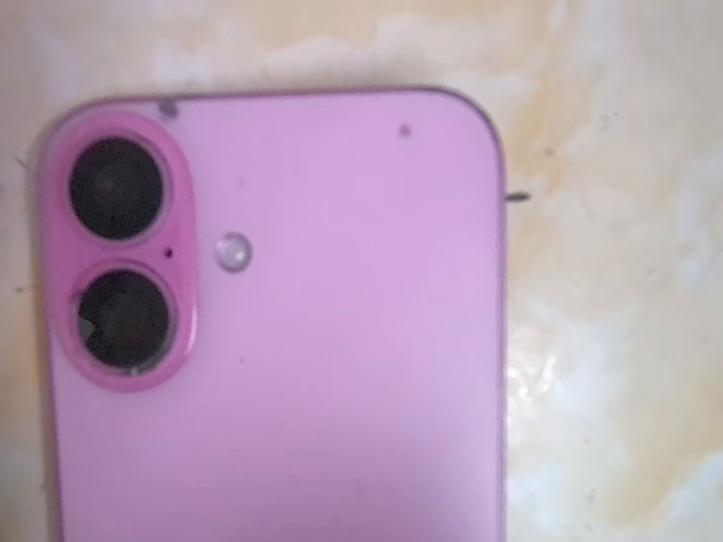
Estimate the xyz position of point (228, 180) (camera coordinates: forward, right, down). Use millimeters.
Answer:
(81, -19, -12)

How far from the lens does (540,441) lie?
0.104 metres

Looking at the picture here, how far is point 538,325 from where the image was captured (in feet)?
0.343

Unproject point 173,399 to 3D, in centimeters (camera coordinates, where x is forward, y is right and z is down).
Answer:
(7.9, -2.8, 1.8)

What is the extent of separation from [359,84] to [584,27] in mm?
40

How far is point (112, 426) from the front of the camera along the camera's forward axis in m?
0.078

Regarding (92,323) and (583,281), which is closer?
(92,323)

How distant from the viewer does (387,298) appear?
84 millimetres

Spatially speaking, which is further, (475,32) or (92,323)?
(475,32)

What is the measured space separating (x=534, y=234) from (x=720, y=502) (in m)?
0.060

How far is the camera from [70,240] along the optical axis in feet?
0.251

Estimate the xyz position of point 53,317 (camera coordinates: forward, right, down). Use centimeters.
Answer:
(7.6, -4.5, 0.6)

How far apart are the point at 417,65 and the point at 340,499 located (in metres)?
0.067

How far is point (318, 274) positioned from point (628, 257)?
5.9 centimetres

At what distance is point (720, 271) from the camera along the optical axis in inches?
4.42

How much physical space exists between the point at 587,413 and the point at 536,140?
46 mm

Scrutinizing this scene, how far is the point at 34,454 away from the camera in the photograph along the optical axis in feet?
0.278

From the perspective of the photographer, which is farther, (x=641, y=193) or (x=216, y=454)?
(x=641, y=193)

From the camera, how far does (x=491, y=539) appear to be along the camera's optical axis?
3.42 inches

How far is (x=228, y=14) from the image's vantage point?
9.4 cm

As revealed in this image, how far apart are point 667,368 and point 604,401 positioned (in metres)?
0.013
